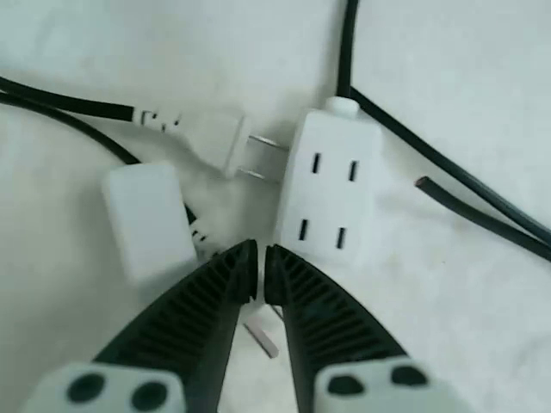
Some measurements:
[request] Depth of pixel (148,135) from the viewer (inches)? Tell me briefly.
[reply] Estimated at 5.5 inches.
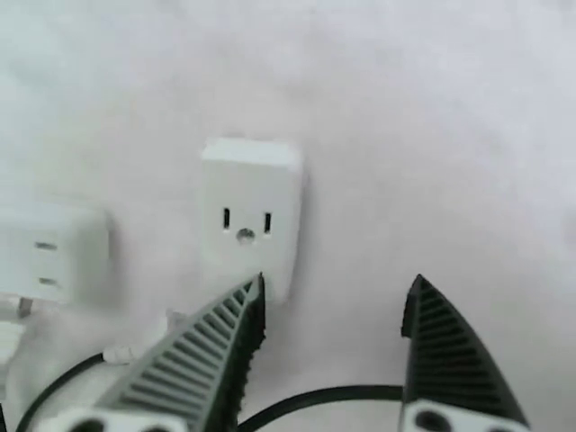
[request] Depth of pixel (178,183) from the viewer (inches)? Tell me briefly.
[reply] Estimated at 5.5 inches.
